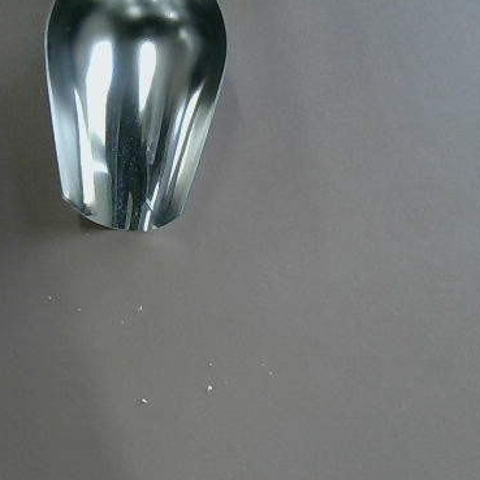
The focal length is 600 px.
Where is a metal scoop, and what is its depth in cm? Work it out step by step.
Position in the image: (135, 44)
Endpoints: (50, 96), (216, 96)
Apparent span = 216 - 50 = 166 px
True span ≈ 9.0 cm
Depth = focal length × true span / apparent span = 600 × 9.0 / 166 = 32.5 cm
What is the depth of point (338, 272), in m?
0.362
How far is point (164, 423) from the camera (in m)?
0.359
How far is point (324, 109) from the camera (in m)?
0.360
